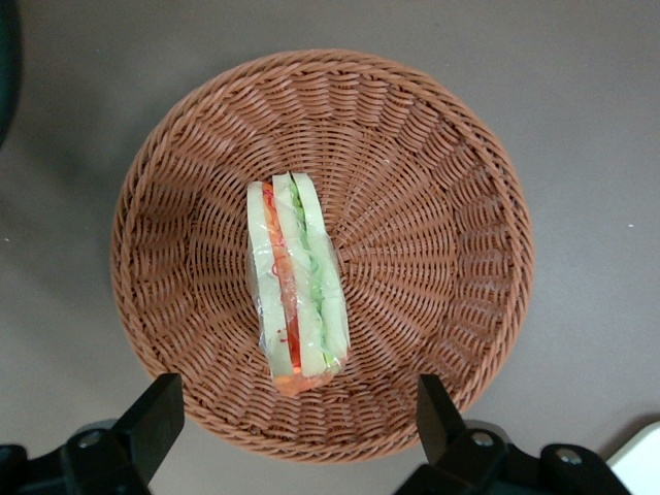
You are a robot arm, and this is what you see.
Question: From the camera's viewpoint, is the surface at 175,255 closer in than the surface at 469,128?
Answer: No.

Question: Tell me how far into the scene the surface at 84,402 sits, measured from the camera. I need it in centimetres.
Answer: 34.9cm.

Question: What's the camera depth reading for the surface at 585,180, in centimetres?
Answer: 32.3cm.

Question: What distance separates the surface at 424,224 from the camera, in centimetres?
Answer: 31.0cm.

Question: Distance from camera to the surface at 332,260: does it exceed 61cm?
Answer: No.

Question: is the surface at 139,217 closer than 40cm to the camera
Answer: Yes.

